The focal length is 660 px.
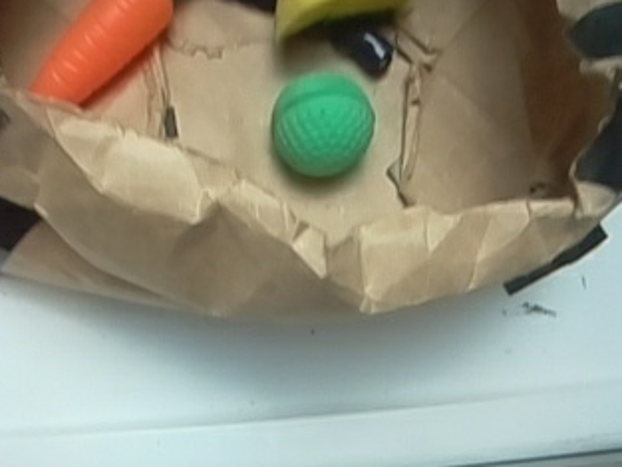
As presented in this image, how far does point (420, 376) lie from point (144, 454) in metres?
0.116

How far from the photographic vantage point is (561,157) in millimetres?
282

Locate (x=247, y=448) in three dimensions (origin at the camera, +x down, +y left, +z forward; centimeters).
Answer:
(8.5, 2.4, 25.5)

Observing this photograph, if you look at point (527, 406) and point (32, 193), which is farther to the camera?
point (527, 406)

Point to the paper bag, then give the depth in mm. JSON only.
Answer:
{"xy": [189, 225], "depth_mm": 168}

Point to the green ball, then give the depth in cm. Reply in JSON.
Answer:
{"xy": [322, 126], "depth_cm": 25.6}

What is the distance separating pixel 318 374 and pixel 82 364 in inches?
3.79

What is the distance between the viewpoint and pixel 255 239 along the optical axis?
16.9 centimetres

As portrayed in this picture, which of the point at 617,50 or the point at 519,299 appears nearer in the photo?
the point at 617,50

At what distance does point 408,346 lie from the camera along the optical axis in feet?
0.893

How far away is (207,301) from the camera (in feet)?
0.605

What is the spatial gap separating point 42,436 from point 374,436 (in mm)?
135

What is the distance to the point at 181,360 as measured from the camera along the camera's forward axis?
0.847 feet

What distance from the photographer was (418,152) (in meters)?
0.293

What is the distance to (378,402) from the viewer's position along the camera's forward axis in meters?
0.266

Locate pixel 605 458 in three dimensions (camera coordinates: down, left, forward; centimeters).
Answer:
(9.2, -12.3, 27.7)

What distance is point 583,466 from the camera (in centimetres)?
27.5

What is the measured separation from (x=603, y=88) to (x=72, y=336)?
20.2 cm
